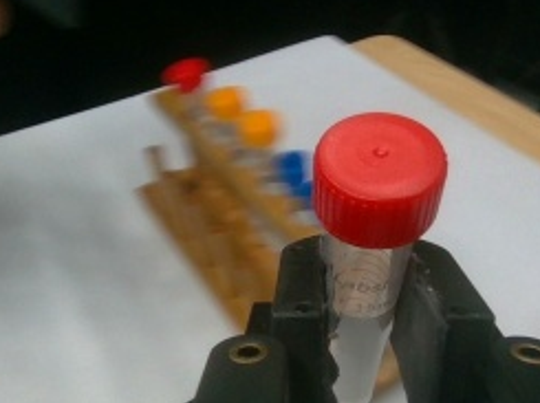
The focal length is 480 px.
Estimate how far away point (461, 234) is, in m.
0.36
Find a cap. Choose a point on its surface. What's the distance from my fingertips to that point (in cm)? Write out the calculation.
Where the fingertips would meet: pixel (352, 280), depth ≈ 11.2 cm
Cap: pixel (382, 161), depth ≈ 6.0 cm
Forward = object depth - fingertip depth = 6.0 - 11.2 = -5.2 cm
Right of the fingertips ≈ 0.0 cm
Down from the fingertips ≈ -1.8 cm
Total distance = √(forward² + right² + down²) = √((-5.2)² + 0.0² + (-1.8)²) = 5.5 cm
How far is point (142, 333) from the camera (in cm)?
30.6
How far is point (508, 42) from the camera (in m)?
1.43
